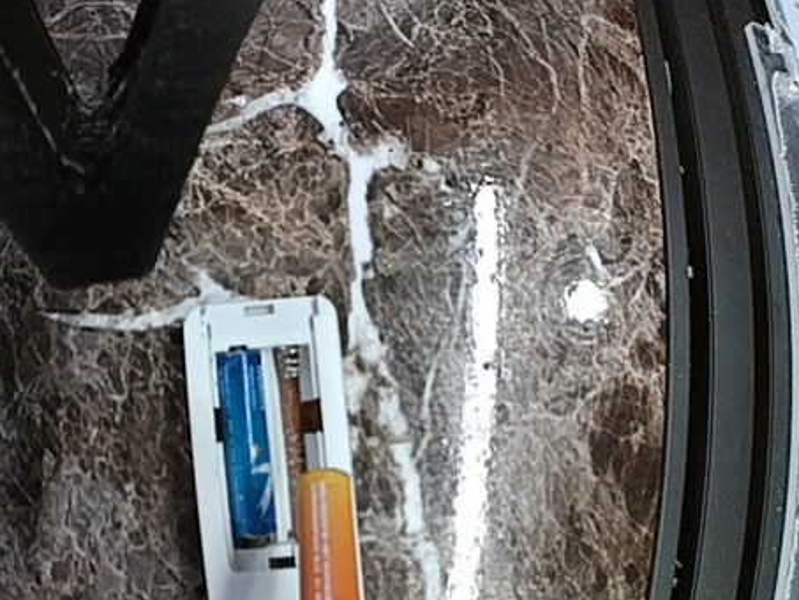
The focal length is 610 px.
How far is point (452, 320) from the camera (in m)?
0.161
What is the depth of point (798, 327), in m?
0.168
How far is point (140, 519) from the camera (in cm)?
14.7
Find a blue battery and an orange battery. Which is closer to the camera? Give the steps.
Blue battery: at (238, 369), depth ≈ 13.6 cm
Orange battery: at (328, 581), depth ≈ 9.3 cm
Compare the depths: 9.3 < 13.6
Closer to the camera: orange battery
